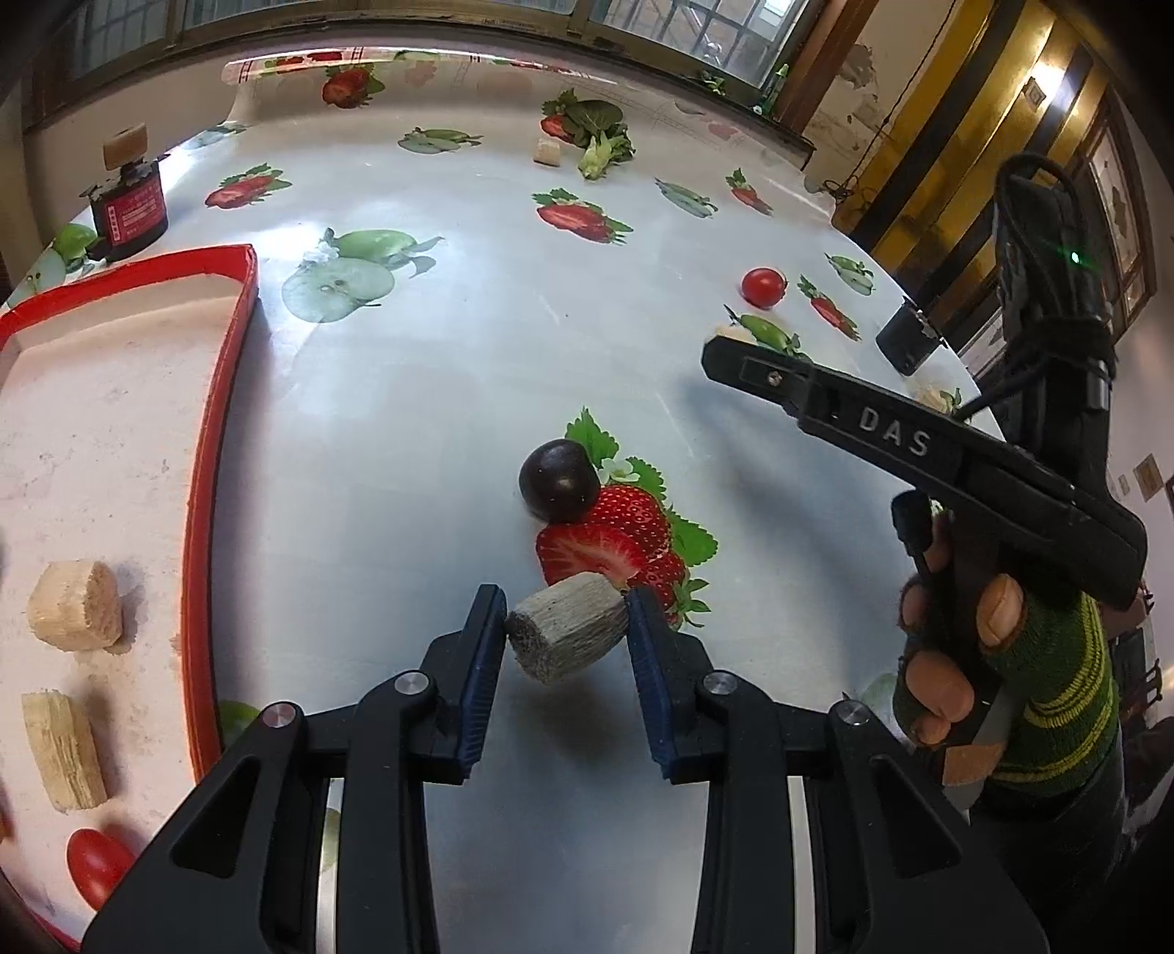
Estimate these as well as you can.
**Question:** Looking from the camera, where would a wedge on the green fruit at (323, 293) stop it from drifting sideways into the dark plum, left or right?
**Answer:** right

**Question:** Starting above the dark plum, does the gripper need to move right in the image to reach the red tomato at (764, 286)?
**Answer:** yes

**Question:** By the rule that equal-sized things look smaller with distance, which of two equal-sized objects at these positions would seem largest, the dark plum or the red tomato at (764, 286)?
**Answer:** the dark plum

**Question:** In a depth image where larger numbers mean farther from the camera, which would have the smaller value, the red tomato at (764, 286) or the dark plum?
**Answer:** the dark plum

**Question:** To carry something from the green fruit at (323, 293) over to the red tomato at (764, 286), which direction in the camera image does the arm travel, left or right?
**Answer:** right

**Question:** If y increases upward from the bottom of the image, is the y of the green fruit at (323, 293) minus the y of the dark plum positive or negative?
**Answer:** positive

